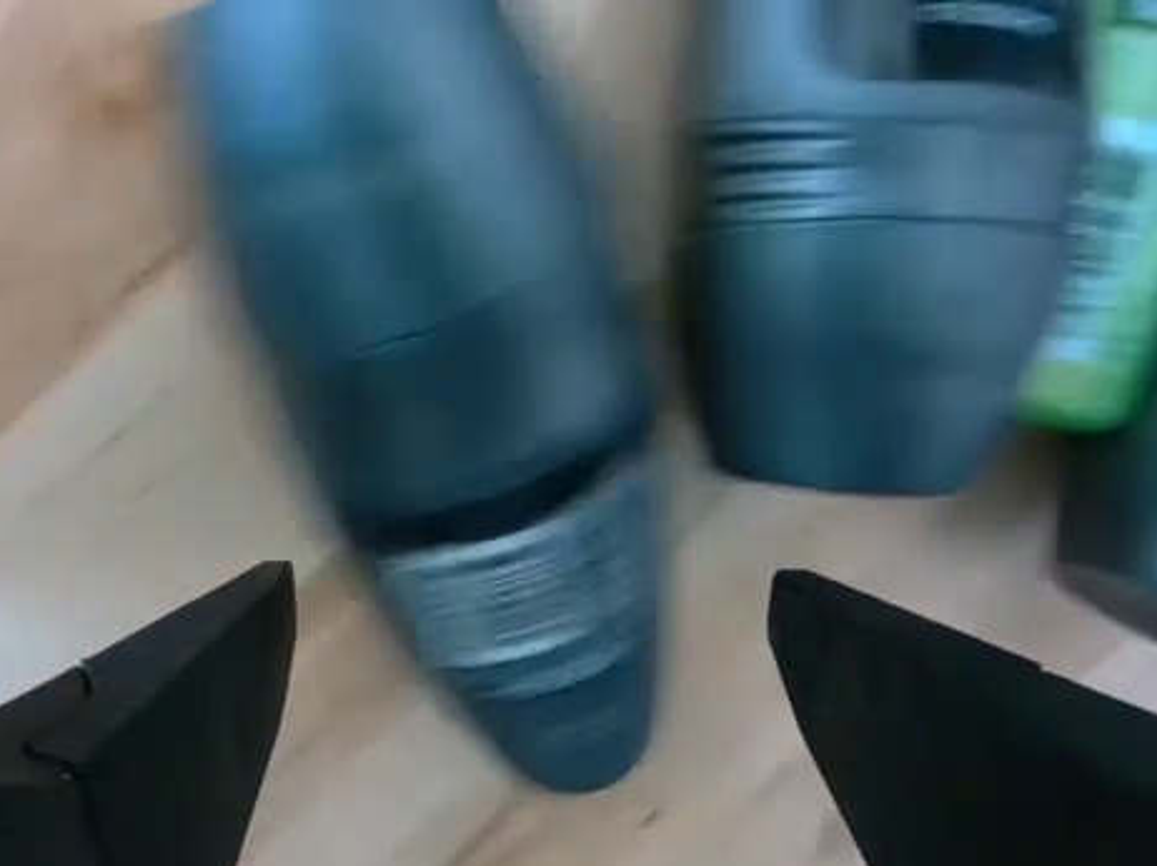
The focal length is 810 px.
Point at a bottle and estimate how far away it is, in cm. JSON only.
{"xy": [887, 126], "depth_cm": 8.5}
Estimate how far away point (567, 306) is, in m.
0.094
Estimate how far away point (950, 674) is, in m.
0.074
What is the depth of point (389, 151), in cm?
8.5
